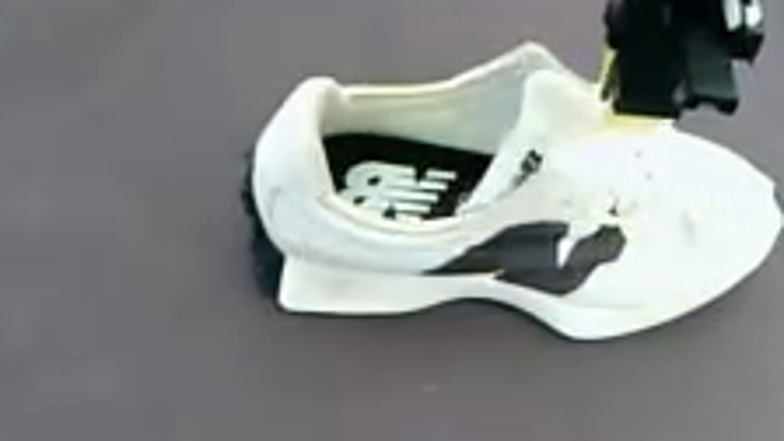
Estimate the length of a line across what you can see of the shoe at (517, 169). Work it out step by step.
Physical size ~ 12.9 cm
Endpoints: (504, 306), (530, 48)
Apparent size = sqrt((530 - 504)**2 + (306 - 48)**2) = 259 px
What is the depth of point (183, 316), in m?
0.357
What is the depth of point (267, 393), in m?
0.356
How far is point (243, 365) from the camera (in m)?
0.357
